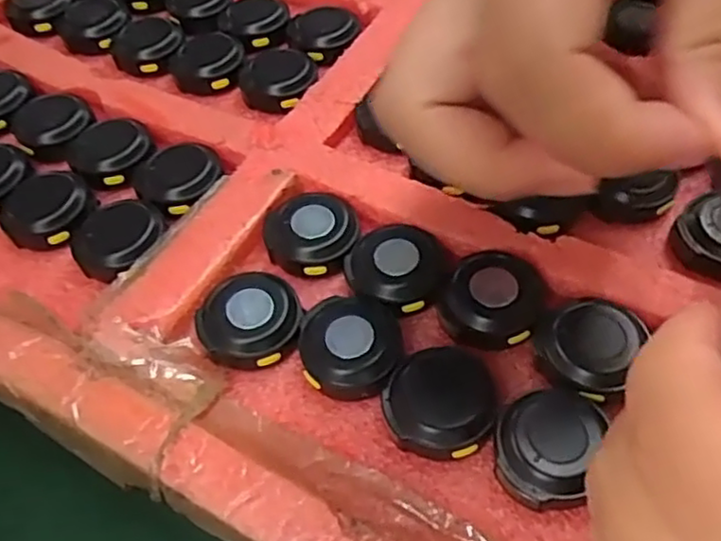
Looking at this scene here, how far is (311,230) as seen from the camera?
21.9 centimetres

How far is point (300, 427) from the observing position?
193 mm

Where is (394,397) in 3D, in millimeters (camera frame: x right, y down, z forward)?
(9, 34, 186)

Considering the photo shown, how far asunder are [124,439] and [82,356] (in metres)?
0.031

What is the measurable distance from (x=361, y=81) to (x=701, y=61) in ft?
0.493

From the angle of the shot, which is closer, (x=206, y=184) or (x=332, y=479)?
(x=332, y=479)

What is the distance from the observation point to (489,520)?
0.174m

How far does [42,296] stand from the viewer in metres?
0.227

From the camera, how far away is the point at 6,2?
1.022ft

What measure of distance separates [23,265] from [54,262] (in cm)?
1.1

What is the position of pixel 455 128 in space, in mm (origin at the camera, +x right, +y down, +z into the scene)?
(21, -31, 148)

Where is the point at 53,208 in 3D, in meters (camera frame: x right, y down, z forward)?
(-0.105, -0.021, 0.234)

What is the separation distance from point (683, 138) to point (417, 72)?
55 millimetres

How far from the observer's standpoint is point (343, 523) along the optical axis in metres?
0.165

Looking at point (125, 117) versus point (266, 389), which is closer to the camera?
point (266, 389)

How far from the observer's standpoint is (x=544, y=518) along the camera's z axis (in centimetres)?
17.3

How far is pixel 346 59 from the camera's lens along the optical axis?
0.891ft

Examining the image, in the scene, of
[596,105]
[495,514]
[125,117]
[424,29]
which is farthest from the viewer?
[125,117]

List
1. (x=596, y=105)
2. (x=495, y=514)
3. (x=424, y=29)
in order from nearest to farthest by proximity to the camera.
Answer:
1. (x=596, y=105)
2. (x=424, y=29)
3. (x=495, y=514)

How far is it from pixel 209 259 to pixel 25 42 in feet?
0.498

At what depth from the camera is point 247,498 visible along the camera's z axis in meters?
0.170

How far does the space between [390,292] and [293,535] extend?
0.245 feet

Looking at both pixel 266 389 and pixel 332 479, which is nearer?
pixel 332 479
